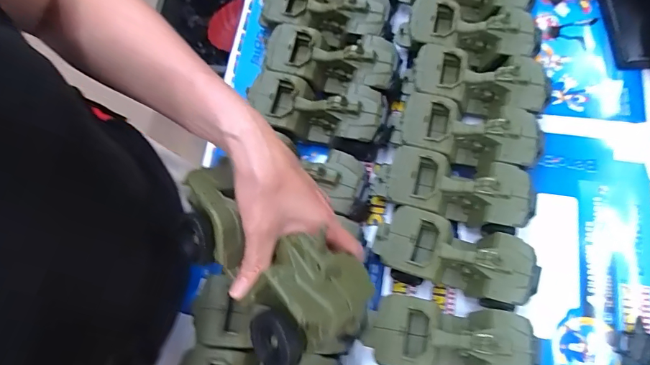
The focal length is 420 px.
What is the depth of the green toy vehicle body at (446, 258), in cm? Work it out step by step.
Endpoints: (376, 232), (538, 282)
Physical size ≈ 20.6 cm
Apparent size = √((538 - 376)² + (282 - 232)²) = 170 px
Distance = focal length × physical size / apparent size = 420 × 20.6 / 170 = 50.9 cm
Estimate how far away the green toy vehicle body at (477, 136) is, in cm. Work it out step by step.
Endpoints: (399, 121), (540, 146)
Physical size ≈ 19.0 cm
Apparent size = √((540 - 399)² + (146 - 121)²) = 143 px
Distance = focal length × physical size / apparent size = 420 × 19.0 / 143 = 55.8 cm
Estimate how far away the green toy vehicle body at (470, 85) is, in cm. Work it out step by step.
Endpoints: (410, 73), (550, 94)
Physical size ≈ 19.5 cm
Apparent size = √((550 - 410)² + (94 - 73)²) = 142 px
Distance = focal length × physical size / apparent size = 420 × 19.5 / 142 = 57.7 cm
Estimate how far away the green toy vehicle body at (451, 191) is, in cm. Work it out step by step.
Endpoints: (386, 176), (535, 204)
Physical size ≈ 19.3 cm
Apparent size = √((535 - 386)² + (204 - 176)²) = 152 px
Distance = focal length × physical size / apparent size = 420 × 19.3 / 152 = 53.3 cm
